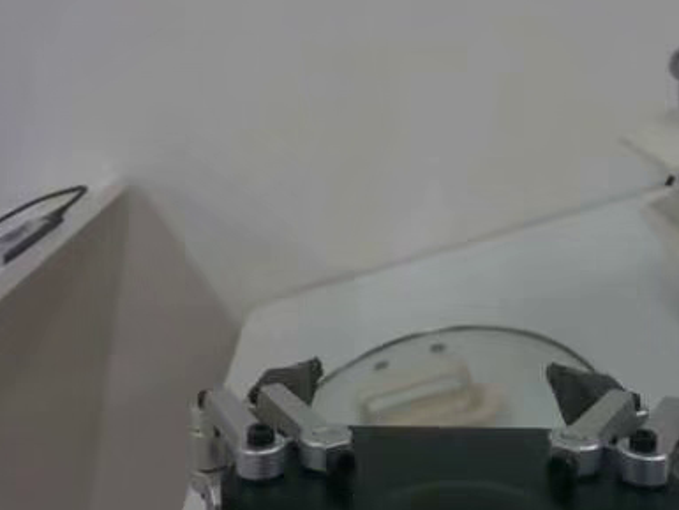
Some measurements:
<question>Please determine how far apart the spot at pixel (378, 399) and the spot at pixel (320, 309) are. I need it in millimetres.</question>
<answer>Estimated: 265 millimetres.</answer>
<question>Can you tell how far the spot at pixel (401, 283) is from the camera in millimetres?</question>
<answer>Maybe 678 millimetres.</answer>
<question>Which is nearer to us in this shot, the spot at pixel (378, 399) or the spot at pixel (462, 205)?</question>
<answer>The spot at pixel (378, 399), by the look of it.</answer>
<question>How far is it from the spot at pixel (438, 119) over to the spot at pixel (293, 101) in millimetres?</question>
<answer>They're about 164 millimetres apart.</answer>
<question>Estimate the true distance between the spot at pixel (462, 205) and the spot at pixel (401, 283). I need it in millimetres.</question>
<answer>Best guess: 121 millimetres.</answer>
<question>Please report the distance between the lens and the spot at pixel (293, 101). I need it in millimetres.</question>
<answer>652 millimetres from the camera.</answer>
